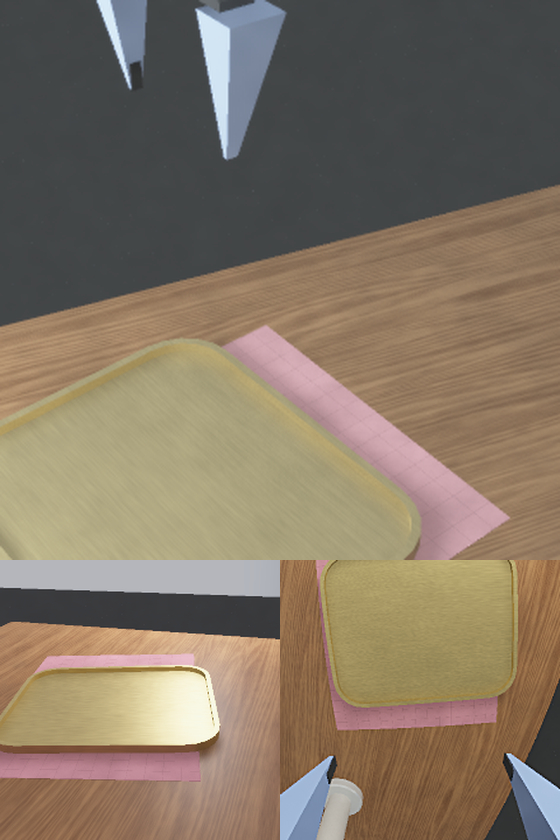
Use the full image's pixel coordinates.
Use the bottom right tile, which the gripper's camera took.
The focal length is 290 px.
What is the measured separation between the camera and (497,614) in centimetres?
41.8

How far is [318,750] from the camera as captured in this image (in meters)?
0.514

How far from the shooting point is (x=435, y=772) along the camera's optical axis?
1.769ft

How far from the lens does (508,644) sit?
43.8 cm

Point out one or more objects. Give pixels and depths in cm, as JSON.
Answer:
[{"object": "tray", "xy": [422, 622], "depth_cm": 42.1}]

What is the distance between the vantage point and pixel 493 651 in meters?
0.442

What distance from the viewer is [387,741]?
50.8 cm

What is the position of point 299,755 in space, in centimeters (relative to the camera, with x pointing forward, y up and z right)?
(51.9, -11.1, -23.3)

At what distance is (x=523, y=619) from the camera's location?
1.394 feet

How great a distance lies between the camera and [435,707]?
482 millimetres
